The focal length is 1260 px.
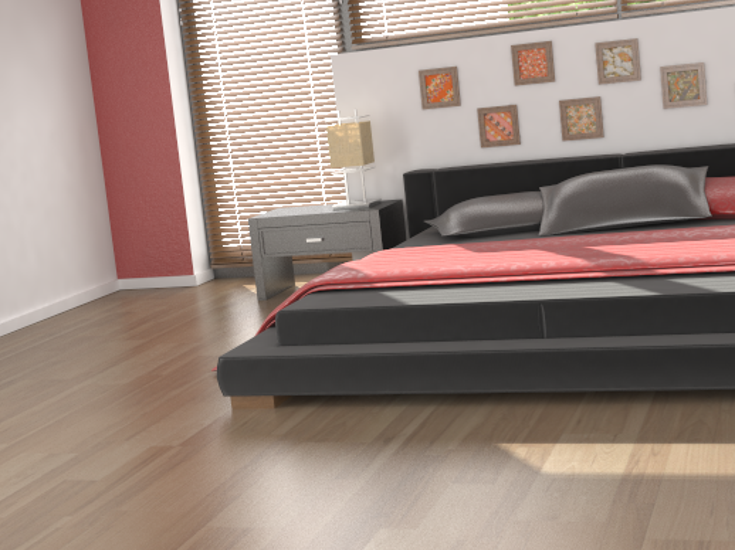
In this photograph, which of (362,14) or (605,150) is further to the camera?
(362,14)

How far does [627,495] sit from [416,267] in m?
1.67

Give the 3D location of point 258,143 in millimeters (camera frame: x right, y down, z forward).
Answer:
(-610, -737, 7021)

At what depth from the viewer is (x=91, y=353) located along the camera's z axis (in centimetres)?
551

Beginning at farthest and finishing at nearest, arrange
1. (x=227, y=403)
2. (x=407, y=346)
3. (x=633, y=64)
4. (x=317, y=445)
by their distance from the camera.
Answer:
(x=633, y=64) > (x=227, y=403) > (x=407, y=346) > (x=317, y=445)

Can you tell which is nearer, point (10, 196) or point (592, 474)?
point (592, 474)

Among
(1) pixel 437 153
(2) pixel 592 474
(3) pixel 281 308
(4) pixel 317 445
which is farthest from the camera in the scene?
(1) pixel 437 153

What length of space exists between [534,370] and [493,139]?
2.60 meters

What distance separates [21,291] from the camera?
638 centimetres

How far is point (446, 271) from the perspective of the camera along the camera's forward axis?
178 inches

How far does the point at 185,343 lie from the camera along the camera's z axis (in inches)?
217

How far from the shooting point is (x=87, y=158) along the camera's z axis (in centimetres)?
702

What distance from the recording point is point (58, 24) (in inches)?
268

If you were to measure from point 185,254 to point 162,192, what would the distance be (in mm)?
377

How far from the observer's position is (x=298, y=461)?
12.0 ft

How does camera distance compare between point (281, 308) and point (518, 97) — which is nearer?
point (281, 308)

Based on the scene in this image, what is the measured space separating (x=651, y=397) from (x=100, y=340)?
111 inches

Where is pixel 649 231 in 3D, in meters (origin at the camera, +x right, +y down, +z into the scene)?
(1.09, -0.17, 4.94)

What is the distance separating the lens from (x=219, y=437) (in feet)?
13.1

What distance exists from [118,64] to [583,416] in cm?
414

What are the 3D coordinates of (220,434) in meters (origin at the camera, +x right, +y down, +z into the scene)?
(-0.47, 0.51, 4.01)

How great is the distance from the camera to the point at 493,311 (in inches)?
161

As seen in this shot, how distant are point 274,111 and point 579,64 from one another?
1.76 m
